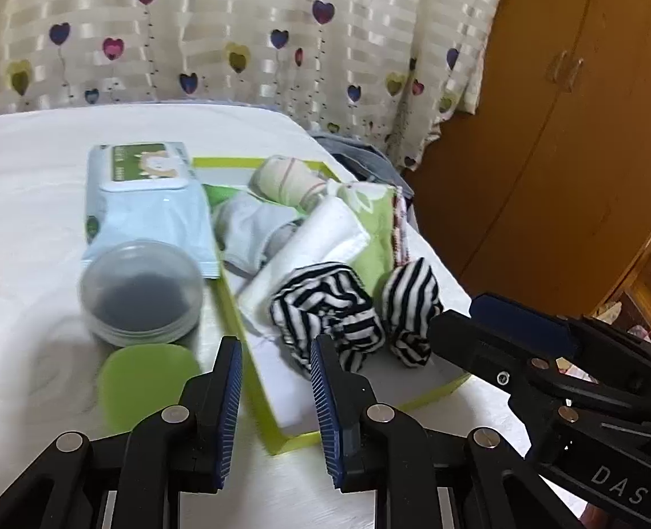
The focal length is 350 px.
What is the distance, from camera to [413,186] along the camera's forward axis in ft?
3.828

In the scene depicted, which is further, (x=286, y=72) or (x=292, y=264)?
(x=286, y=72)

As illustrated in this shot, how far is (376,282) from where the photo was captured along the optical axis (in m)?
0.249

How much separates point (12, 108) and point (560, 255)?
1.283m

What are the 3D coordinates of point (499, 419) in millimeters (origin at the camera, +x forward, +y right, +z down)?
(242, 145, 124)

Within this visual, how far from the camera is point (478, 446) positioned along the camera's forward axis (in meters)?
0.068

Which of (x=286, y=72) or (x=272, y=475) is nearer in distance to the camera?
(x=272, y=475)

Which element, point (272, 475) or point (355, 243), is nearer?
point (272, 475)

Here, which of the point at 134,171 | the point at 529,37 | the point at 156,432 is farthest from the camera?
the point at 529,37

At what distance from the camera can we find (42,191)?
10.35 inches

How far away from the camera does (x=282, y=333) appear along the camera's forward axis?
224 millimetres

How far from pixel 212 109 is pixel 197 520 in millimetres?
553

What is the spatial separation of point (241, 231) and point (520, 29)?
1.004 meters

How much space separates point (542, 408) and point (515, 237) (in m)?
0.949

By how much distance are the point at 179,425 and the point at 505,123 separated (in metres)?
1.052

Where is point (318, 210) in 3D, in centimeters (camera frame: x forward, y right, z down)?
(23.4, -0.4, -3.6)

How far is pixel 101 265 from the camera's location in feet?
0.538

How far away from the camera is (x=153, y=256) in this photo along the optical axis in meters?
0.181

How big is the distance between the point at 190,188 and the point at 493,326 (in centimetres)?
20.9

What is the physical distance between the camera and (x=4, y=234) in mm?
211

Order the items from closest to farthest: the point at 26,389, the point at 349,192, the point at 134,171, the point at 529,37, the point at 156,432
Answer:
1. the point at 156,432
2. the point at 26,389
3. the point at 134,171
4. the point at 349,192
5. the point at 529,37

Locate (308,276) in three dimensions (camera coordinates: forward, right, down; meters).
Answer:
(0.209, -0.010, 0.007)

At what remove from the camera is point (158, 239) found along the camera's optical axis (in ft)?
0.684
